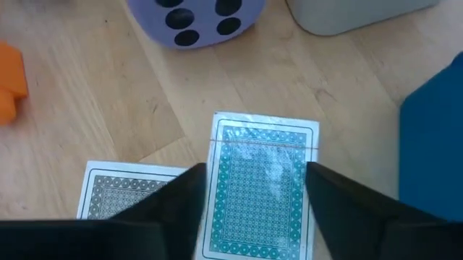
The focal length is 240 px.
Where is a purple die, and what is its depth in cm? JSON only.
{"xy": [185, 24], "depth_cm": 14.4}
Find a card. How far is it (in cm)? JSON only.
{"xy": [257, 224], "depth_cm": 13.5}
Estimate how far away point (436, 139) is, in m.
0.120
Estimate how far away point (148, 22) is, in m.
0.137
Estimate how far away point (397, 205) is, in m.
0.064
